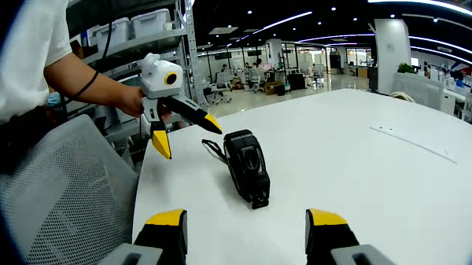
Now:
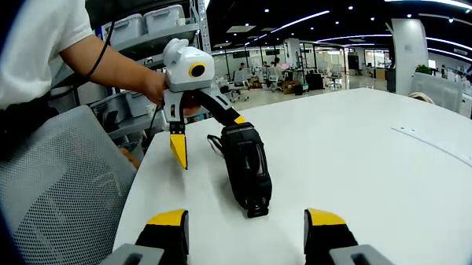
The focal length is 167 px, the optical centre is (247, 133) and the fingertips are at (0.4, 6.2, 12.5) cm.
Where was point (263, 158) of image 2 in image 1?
[262, 159]
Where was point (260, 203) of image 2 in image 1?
[261, 196]
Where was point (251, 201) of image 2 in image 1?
[254, 195]
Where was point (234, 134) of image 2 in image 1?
[238, 140]
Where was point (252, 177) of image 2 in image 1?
[254, 175]
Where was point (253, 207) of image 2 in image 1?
[257, 200]
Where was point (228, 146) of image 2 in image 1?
[233, 151]
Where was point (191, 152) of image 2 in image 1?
[190, 155]
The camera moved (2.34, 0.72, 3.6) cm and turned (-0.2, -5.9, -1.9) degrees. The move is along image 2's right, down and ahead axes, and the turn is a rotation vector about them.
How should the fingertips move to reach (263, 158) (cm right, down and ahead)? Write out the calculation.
Match in image 1: (262, 159)
Lens distortion: small
Corrected for the turn = (262, 159) rotated by (0.2, 5.9, 1.9) degrees = (279, 160)
Shift in x = 279 - 263 = 16 px
Pixels from centre = 279 - 247 = 32 px
Depth = (focal length × move right - pixels from centre × move ahead) / shift = (167 × 2.34 - 32 × 3.6) / 16 = (390.78 - 115.2) / 16 = 275.58 / 16 = 17.2 cm
Right of the camera = (x - centre x) × depth / focal length = (263 - 247) × 17.2 / 167 = 1.6 cm
Down from the camera = (y - centre y) × depth / focal length = (158 - 133) × 17.2 / 167 = 2.6 cm
From the fingertips = (right, down, depth) - fingertips = (1.6, 2.6, 17.2) - (0.4, 6.2, 12.5) = (1.2, -3.6, 4.7) cm
Would the fingertips close on that exact spot? no
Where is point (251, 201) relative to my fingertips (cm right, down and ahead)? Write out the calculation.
Match in image 1: (254, 195)
Lens distortion: small
Corrected for the turn = (254, 195) rotated by (0.2, 5.9, 1.9) degrees = (269, 195)
Shift in x = 269 - 251 = 18 px
Pixels from centre = 269 - 247 = 22 px
Depth = (focal length × move right - pixels from centre × move ahead) / shift = (167 × 2.34 - 22 × 3.6) / 18 = (390.78 - 79.2) / 18 = 311.58 / 18 = 17.3 cm
Right of the camera ≈ 0.4 cm
Down from the camera ≈ 7.5 cm
From the fingertips = (right, down, depth) - fingertips = (0.4, 7.5, 17.3) - (0.4, 6.2, 12.5) = (0.0, 1.3, 4.8) cm
Would the fingertips close on that exact spot? no
